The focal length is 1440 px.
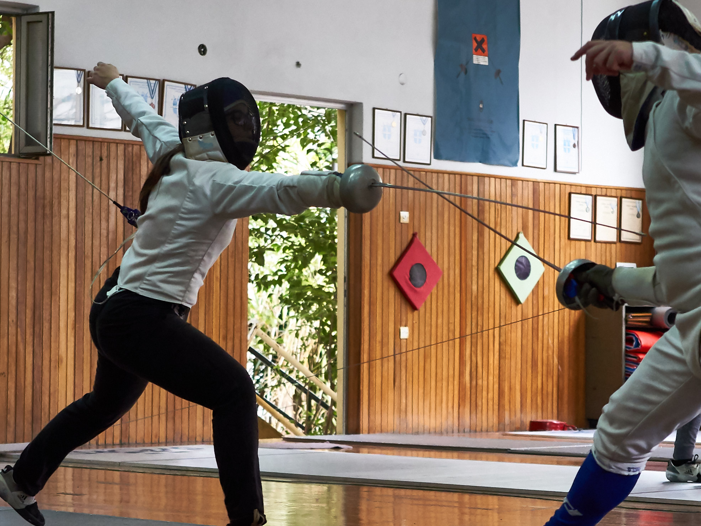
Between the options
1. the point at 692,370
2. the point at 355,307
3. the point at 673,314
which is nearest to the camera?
the point at 692,370

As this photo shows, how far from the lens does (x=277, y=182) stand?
12.1 ft

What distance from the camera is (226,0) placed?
9.60 metres

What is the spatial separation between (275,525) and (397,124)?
5.82 m

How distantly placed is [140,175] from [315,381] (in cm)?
276

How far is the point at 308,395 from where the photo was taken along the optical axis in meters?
11.5

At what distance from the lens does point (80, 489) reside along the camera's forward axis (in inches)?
246

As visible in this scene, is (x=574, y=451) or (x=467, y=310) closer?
(x=574, y=451)

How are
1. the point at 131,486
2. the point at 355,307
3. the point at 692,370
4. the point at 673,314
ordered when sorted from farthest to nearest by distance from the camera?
the point at 355,307, the point at 131,486, the point at 673,314, the point at 692,370

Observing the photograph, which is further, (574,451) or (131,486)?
(574,451)

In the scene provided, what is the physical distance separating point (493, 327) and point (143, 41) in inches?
138

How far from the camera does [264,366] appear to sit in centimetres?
1179

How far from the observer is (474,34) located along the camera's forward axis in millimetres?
10792

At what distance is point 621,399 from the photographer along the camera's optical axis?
312 cm

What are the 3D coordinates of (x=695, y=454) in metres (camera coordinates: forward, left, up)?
(7.11, -1.73, -0.96)

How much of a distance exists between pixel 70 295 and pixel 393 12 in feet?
10.2

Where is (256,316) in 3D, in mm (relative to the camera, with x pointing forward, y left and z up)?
(11888, 755, -433)

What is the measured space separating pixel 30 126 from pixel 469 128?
341cm

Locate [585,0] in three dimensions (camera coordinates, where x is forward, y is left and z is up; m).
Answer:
(11.47, -1.89, 2.11)

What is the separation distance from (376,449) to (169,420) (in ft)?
4.92

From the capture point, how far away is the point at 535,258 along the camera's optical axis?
37.1ft

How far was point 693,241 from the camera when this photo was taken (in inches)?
119
